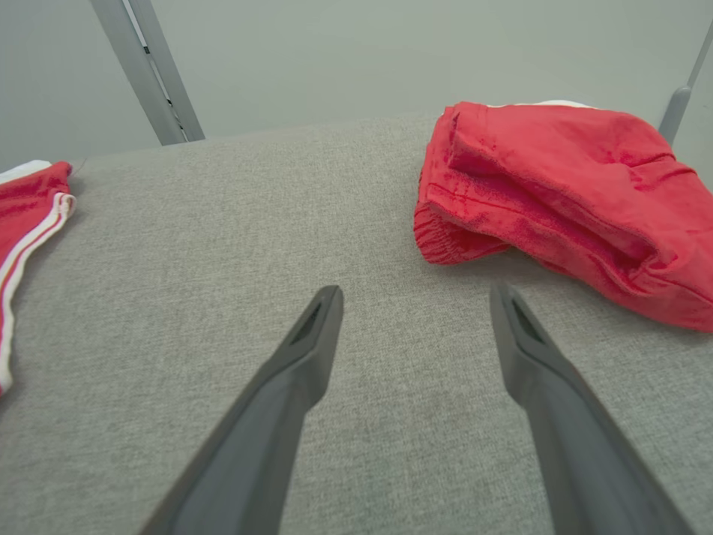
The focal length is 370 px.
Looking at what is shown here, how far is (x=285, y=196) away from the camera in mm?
253

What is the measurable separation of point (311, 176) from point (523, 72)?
58.0 centimetres

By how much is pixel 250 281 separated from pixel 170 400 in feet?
0.212

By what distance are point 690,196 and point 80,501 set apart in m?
0.291

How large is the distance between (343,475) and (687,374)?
0.143 m

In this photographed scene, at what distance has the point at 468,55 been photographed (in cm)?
61.6

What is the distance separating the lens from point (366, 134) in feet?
1.077

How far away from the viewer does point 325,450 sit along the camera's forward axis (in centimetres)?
13.3

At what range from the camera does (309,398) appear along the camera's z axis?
83 mm

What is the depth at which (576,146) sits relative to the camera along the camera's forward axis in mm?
190

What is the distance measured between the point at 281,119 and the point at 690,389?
677 mm

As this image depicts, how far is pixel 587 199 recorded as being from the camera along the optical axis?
0.440ft

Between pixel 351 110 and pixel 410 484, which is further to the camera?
pixel 351 110

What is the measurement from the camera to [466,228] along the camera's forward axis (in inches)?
5.85

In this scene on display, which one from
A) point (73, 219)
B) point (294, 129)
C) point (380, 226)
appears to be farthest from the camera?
point (294, 129)

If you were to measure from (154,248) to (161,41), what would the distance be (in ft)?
1.683

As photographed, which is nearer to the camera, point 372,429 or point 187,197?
point 372,429

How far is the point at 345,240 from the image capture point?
0.212 metres

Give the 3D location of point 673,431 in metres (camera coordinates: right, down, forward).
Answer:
(0.117, 0.061, 0.121)

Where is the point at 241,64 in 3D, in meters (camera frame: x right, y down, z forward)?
(-0.184, -0.323, 0.605)

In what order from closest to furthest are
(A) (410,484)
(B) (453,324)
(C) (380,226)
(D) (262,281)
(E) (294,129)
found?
(A) (410,484) < (B) (453,324) < (D) (262,281) < (C) (380,226) < (E) (294,129)

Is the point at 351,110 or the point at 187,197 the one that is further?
the point at 351,110

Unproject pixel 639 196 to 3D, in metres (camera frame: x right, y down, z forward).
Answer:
(0.144, -0.036, 0.171)
